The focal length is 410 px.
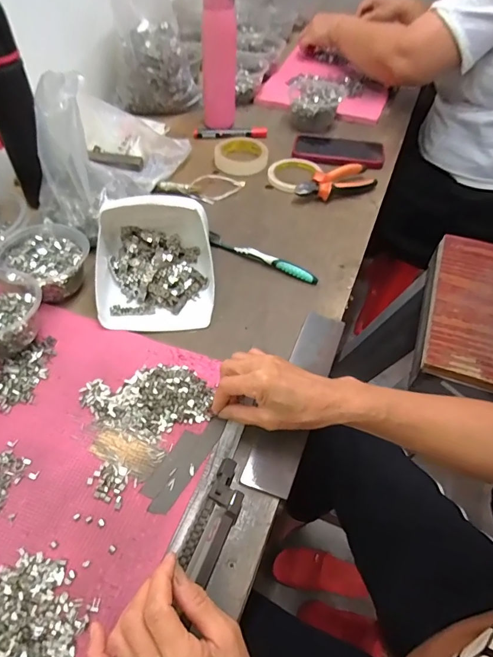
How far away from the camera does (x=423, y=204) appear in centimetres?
109.9

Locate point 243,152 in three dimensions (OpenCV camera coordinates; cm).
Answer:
(-0.9, -32.2, 80.6)

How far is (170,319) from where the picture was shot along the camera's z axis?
1.727ft

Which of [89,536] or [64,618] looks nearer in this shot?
[64,618]

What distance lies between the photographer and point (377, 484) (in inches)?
22.63

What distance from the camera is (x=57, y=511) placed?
350 mm

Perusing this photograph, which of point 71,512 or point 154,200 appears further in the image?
point 154,200

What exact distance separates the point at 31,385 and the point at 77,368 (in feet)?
0.171

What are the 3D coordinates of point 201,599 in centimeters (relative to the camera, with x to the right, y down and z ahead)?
(-3.3, 19.9, 27.5)

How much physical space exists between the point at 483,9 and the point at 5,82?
842 millimetres

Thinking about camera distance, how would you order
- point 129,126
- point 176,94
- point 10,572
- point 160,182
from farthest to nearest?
point 176,94 > point 129,126 > point 160,182 > point 10,572

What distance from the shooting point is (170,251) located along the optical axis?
57.4cm

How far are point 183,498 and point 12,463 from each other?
17.4 centimetres

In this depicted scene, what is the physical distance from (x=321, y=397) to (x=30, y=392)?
1.026ft

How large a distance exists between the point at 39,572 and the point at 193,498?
14.5cm

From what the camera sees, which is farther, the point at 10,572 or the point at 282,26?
the point at 282,26

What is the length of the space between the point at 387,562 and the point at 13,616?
502 mm

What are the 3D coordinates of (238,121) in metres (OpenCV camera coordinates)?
(-0.021, -0.417, 0.890)

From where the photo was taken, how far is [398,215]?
3.762ft

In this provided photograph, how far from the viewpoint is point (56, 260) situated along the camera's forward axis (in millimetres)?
522

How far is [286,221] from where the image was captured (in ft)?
2.245

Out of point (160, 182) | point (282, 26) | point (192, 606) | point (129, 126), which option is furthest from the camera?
point (282, 26)

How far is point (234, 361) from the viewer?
1.360 ft
